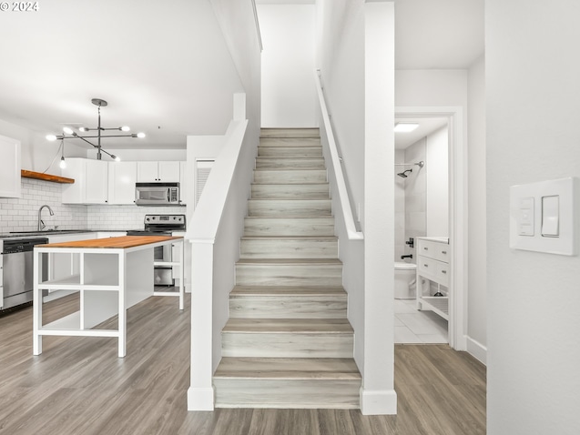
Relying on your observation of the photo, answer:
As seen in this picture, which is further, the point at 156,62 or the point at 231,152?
the point at 156,62

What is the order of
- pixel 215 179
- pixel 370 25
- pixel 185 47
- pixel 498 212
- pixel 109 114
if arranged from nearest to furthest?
pixel 498 212 → pixel 370 25 → pixel 215 179 → pixel 185 47 → pixel 109 114

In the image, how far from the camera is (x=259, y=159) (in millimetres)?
4019

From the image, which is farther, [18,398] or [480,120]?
[480,120]

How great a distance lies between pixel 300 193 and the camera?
3545 millimetres

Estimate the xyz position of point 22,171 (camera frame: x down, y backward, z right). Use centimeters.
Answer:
(-67, -467, -393)

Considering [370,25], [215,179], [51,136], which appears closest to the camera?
[370,25]

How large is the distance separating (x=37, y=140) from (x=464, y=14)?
244 inches

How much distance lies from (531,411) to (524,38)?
69 cm

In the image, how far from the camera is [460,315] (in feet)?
9.29

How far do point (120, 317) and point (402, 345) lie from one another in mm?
2493

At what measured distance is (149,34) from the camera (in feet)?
8.75

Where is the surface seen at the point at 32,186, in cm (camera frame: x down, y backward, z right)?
(-50, -512, -415)

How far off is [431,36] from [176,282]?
4.90 m

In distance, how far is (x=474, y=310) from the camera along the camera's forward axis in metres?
2.72

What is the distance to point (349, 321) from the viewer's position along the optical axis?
7.60ft

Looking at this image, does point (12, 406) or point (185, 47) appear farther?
point (185, 47)

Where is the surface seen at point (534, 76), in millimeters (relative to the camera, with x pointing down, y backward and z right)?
(-252, -572, 437)

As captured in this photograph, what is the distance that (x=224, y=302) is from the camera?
88.7 inches

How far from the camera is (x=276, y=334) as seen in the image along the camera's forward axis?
7.05 feet

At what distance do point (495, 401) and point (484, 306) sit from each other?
223 centimetres

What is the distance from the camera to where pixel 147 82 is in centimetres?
353

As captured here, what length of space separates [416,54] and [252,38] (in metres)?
2.12
